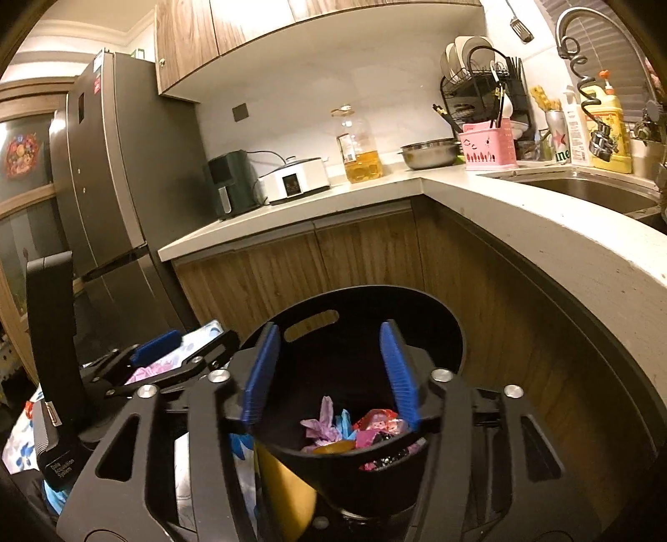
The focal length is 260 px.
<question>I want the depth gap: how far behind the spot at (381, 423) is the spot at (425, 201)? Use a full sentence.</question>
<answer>Along the optical axis, the spot at (425, 201) lies beyond the spot at (381, 423) by 31.2 cm.</answer>
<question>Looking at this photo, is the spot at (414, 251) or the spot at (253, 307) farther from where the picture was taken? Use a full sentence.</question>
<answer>Of the two, the spot at (414, 251) and the spot at (253, 307), the farther is the spot at (253, 307).</answer>
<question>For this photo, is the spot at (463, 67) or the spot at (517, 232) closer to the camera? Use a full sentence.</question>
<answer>Between the spot at (463, 67) and the spot at (517, 232), the lens is nearest to the spot at (517, 232).</answer>
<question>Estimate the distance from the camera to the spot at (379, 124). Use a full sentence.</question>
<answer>In this image, the depth of the spot at (379, 124) is roughly 108.6 cm.</answer>
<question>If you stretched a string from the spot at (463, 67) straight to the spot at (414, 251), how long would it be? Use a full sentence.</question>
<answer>A straight line from the spot at (463, 67) to the spot at (414, 251) would be 76.0 cm long.</answer>
